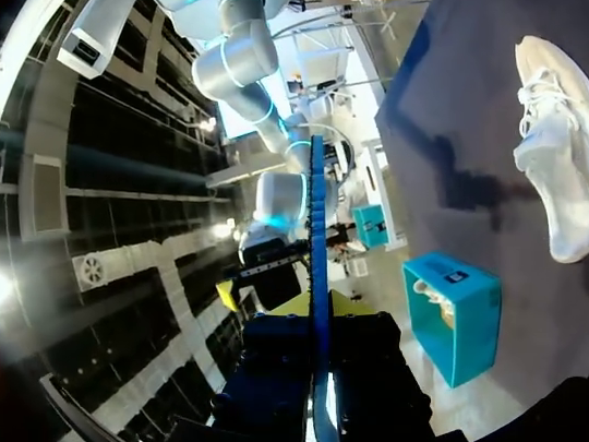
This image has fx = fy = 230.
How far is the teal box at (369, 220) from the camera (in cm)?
163.8
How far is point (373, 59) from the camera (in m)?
2.532
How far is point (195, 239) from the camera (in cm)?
525.8
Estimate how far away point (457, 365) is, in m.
0.383
